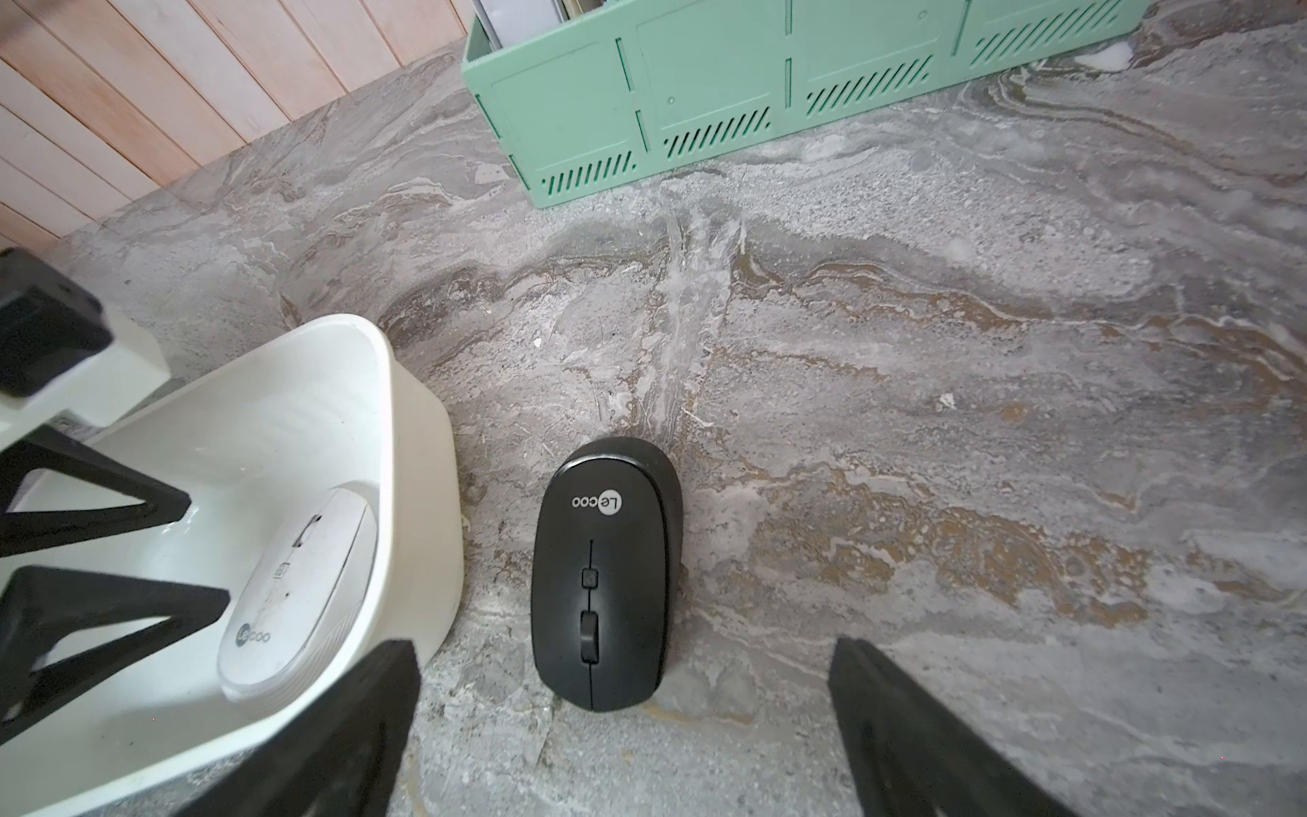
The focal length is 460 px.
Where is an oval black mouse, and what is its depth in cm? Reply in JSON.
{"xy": [601, 566], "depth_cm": 17.4}
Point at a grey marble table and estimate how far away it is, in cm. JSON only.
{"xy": [920, 425], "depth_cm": 18.5}
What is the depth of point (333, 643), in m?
0.212
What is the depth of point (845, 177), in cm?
24.5
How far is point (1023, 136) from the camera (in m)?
0.222
